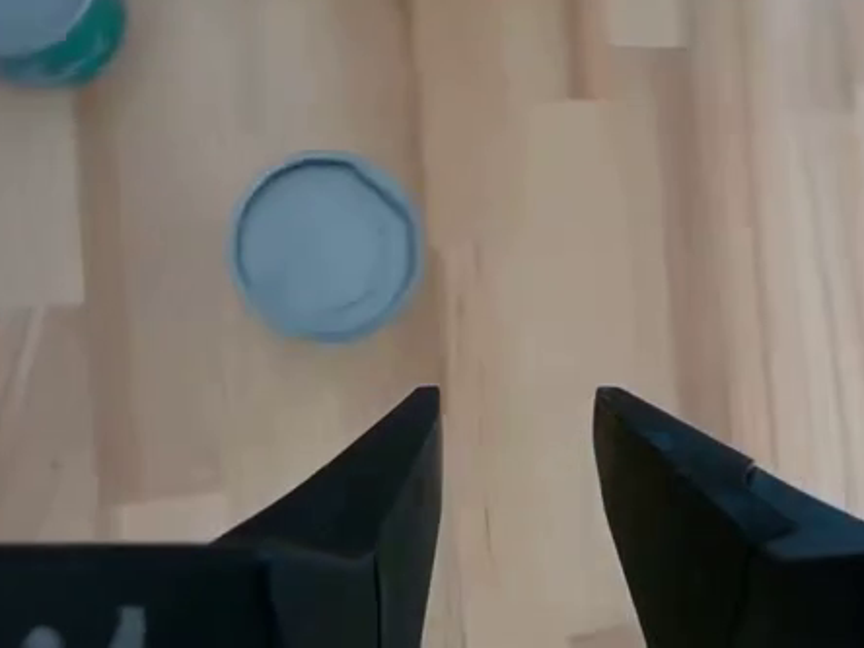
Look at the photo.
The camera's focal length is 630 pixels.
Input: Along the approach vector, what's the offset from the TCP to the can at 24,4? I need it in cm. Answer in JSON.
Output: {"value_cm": 14.9}
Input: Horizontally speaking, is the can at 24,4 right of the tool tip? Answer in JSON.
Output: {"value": false}
